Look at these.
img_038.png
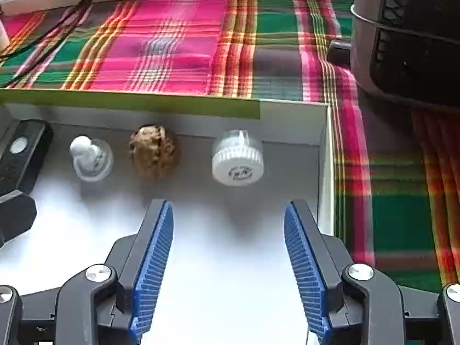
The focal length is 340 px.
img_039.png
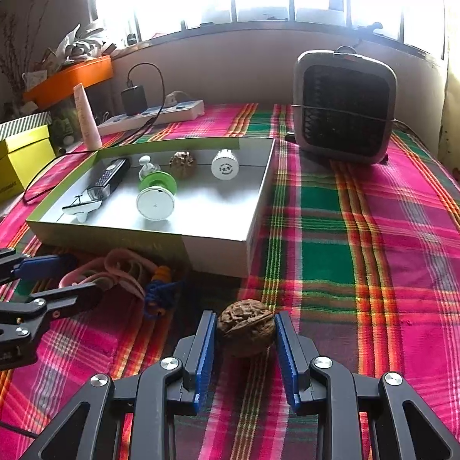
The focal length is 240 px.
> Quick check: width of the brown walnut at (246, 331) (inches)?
1.1 inches
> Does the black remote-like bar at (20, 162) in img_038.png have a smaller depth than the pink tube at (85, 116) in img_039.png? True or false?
True
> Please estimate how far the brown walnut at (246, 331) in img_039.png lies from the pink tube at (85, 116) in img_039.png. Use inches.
18.1 inches
